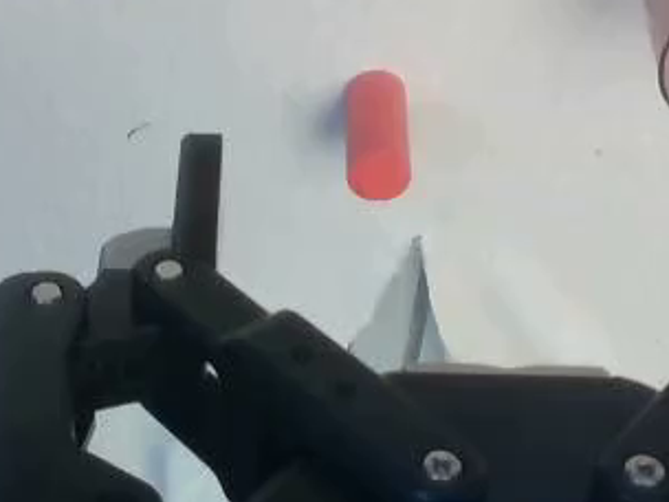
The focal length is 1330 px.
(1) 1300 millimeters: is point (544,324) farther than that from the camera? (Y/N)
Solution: N
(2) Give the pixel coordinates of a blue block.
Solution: I can't see the blue block here.
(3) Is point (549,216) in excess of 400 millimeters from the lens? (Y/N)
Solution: Y
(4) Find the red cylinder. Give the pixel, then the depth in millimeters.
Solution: (375,131), 600 millimeters
